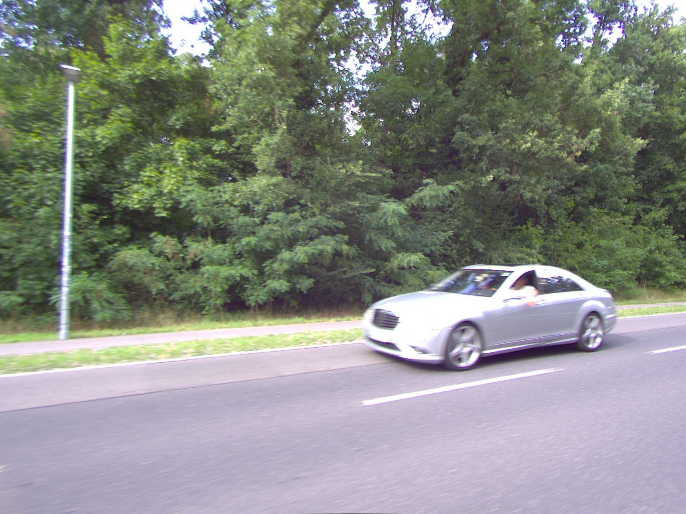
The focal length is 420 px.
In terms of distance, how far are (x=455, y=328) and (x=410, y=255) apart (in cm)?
730

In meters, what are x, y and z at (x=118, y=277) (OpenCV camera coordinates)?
(-6.43, 0.56, 12.32)

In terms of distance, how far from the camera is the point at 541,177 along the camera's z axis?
18516 mm

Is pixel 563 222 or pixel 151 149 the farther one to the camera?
pixel 563 222

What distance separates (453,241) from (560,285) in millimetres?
10292

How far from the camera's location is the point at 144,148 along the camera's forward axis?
516 inches

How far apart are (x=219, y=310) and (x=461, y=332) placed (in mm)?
8280

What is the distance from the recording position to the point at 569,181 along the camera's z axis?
23030 mm

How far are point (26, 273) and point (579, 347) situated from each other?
40.9 feet

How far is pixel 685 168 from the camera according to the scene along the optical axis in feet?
87.1

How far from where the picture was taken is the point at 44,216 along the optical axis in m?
10.4

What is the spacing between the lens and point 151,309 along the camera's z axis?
1241 cm

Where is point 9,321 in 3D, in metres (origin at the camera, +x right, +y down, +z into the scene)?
(-8.12, 1.50, 10.54)

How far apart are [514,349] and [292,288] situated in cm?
926

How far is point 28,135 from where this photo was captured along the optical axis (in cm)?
1193

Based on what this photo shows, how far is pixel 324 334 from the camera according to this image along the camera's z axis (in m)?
8.35

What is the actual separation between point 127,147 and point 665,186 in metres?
31.3

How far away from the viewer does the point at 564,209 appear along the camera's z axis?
2478 cm

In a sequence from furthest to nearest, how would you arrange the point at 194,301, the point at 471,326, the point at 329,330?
the point at 194,301, the point at 329,330, the point at 471,326

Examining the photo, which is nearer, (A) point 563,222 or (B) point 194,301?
(B) point 194,301

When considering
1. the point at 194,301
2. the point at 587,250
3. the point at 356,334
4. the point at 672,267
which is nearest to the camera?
the point at 356,334

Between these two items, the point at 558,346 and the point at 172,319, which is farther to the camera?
the point at 172,319

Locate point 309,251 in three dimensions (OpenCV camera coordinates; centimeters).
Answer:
(-99, -16, 1257)
